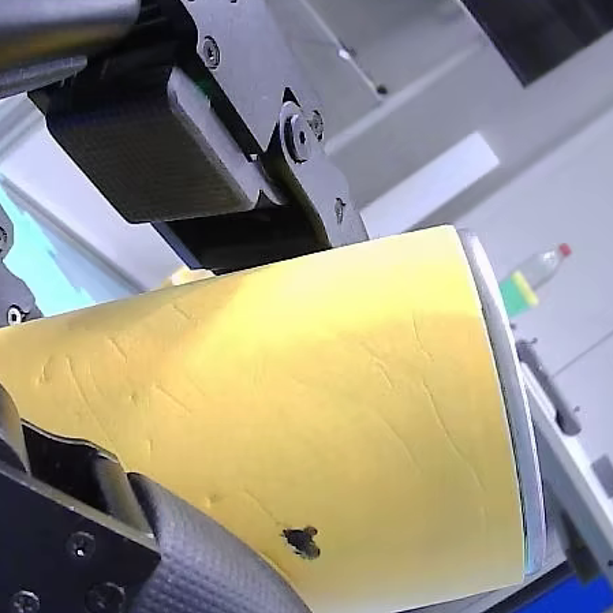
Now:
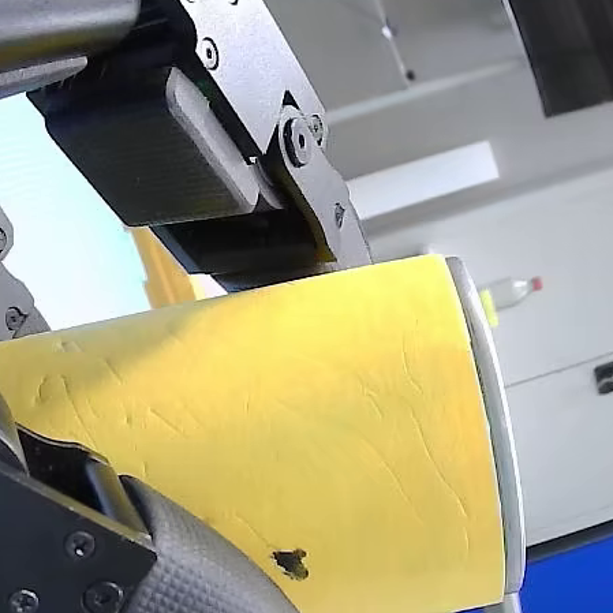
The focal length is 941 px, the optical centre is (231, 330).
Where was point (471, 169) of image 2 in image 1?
[473, 164]
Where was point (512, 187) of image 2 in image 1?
[514, 168]
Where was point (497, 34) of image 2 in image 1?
[450, 24]
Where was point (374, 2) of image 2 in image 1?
[324, 29]
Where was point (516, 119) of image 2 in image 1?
[497, 99]
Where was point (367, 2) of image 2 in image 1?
[318, 31]
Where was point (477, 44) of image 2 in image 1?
[435, 38]
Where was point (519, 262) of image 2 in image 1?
[543, 239]
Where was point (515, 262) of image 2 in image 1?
[539, 240]
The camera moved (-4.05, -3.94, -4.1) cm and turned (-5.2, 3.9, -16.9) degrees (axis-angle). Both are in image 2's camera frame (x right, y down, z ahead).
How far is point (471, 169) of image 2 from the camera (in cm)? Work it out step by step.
In image 1: (473, 164)
Lens distortion: too large to triangulate
Depth ≈ 243.3 cm
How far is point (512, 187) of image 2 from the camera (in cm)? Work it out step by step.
In image 1: (514, 168)
Lens distortion: too large to triangulate
Depth ≈ 236.9 cm
